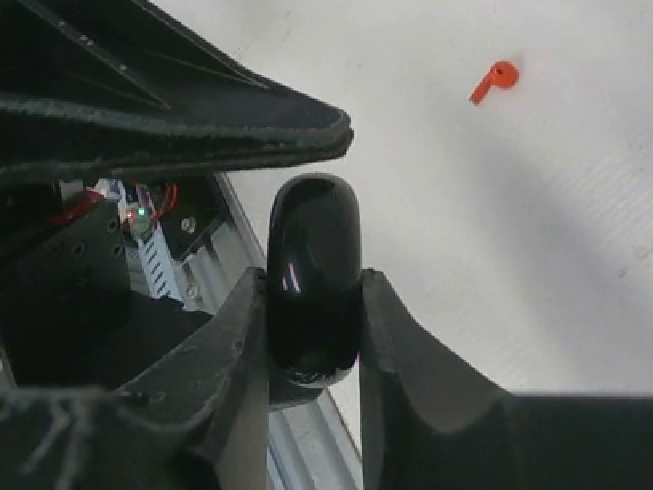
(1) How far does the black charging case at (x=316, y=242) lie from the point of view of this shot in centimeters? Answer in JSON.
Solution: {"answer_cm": 12.6}
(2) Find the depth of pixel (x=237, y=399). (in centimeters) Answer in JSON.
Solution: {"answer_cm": 8.3}
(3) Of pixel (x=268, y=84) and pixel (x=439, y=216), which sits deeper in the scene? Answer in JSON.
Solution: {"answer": "pixel (x=439, y=216)"}
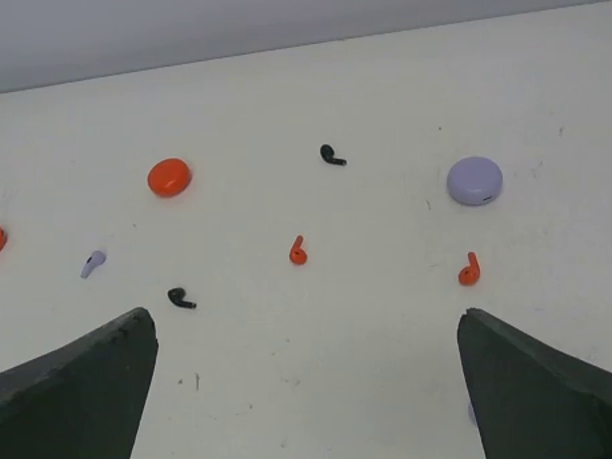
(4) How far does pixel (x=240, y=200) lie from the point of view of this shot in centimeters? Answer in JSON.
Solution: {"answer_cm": 56.0}
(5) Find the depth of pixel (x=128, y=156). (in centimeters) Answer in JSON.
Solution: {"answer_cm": 66.0}
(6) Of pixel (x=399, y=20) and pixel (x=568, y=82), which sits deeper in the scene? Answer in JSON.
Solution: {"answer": "pixel (x=399, y=20)"}
